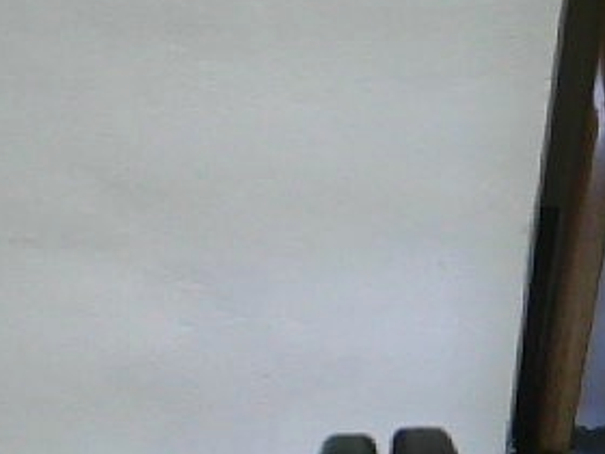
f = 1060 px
Prompt: Is the spot at column 565, row 189 nearer than 2300 millimeters to the camera or not?
Response: yes

Prompt: Is the spot at column 439, row 143 nearer than 360 millimeters to the camera or not?
Response: no

Prompt: Is the spot at column 476, row 334 nearer than 2000 millimeters to the camera or not?
Response: yes

Prompt: Is the spot at column 487, row 377 nearer than 400 millimeters to the camera or not?
Response: no

Prompt: Is the spot at column 176, row 364 nearer than 2000 millimeters to the camera or not?
Response: yes

Prompt: Is the spot at column 111, row 344 nearer than 400 millimeters to the camera or not?
Response: no

Prompt: Distance from camera to the spot at column 55, row 357: does it exceed 1600 millimeters?
Response: no

